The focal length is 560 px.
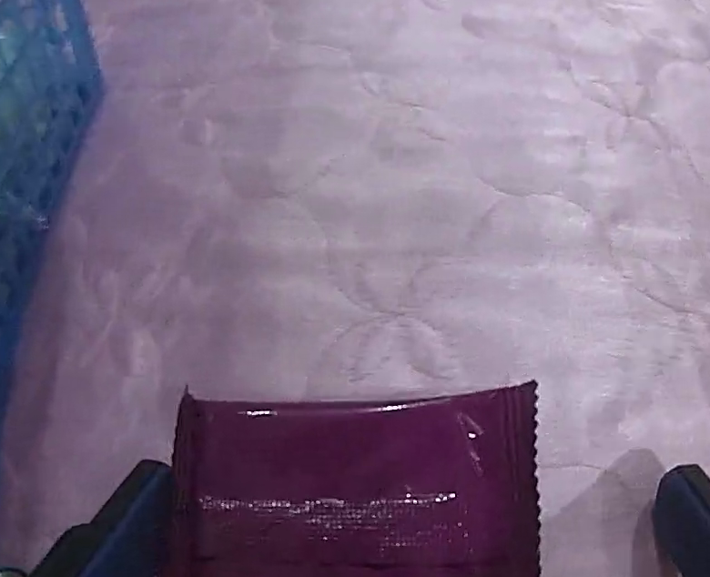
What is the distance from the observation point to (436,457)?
0.109 meters

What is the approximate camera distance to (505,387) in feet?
0.389

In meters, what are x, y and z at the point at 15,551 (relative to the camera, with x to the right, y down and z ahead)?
(-0.086, 0.063, 0.108)

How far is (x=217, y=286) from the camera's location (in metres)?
0.144

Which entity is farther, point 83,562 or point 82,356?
point 82,356

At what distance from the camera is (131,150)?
0.174 m

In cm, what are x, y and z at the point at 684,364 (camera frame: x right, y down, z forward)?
(8.2, 1.9, 12.1)

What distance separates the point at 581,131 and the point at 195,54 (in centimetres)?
14.8

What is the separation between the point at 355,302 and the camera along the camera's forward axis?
0.456 feet

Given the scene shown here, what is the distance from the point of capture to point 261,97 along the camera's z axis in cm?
18.4

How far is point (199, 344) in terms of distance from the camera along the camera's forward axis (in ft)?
0.444

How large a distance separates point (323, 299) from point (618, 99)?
125 mm

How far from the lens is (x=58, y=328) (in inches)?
5.50

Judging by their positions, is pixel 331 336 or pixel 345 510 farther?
pixel 331 336

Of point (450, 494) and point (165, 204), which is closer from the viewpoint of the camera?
point (450, 494)

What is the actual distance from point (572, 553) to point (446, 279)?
7.3 cm

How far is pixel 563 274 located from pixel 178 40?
0.585 feet

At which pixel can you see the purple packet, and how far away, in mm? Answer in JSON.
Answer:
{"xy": [351, 517], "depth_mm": 103}
